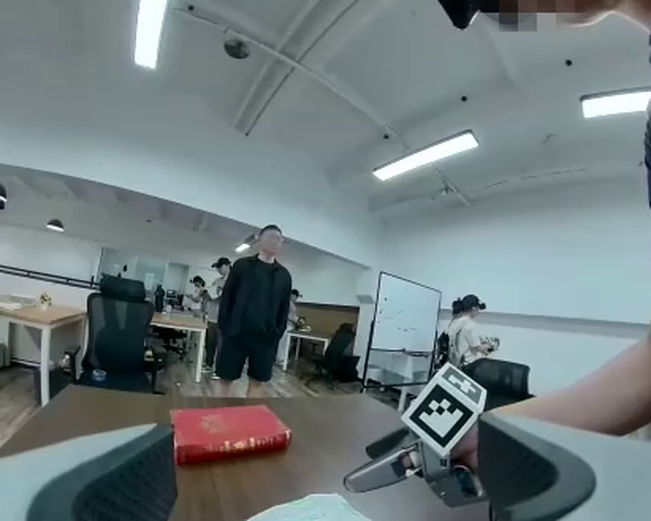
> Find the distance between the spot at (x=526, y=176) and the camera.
~2.51m
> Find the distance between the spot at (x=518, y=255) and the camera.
~2.71m
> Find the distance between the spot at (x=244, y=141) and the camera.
~3.42m
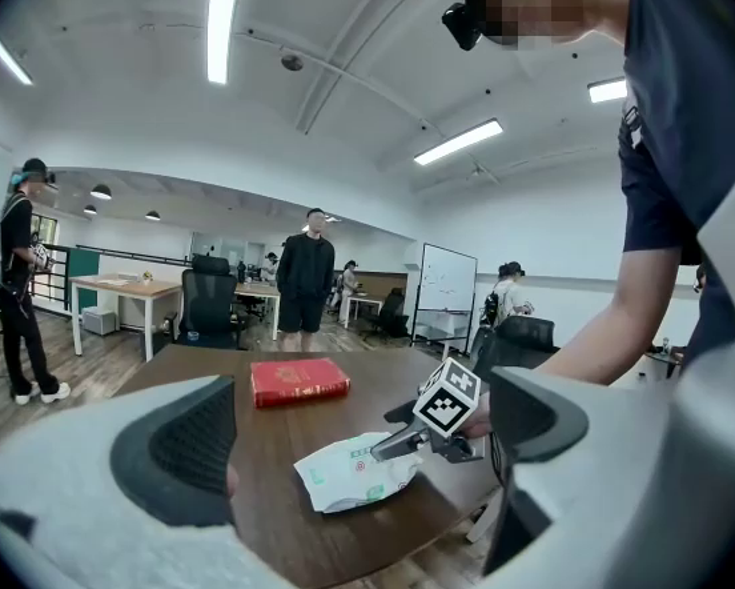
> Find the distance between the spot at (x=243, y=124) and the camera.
~2.24m
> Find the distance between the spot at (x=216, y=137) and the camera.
~2.09m
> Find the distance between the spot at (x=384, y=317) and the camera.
~4.16m
